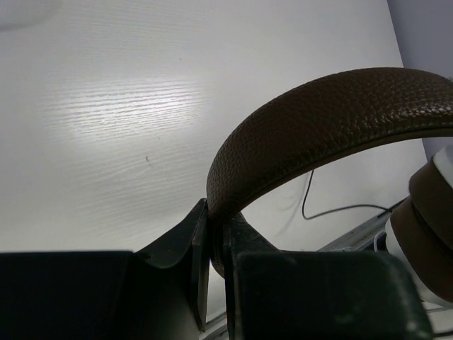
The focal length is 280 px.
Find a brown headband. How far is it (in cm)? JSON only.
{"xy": [345, 113], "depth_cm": 8.7}
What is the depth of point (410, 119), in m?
0.08
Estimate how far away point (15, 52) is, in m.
0.25
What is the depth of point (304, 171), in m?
0.09
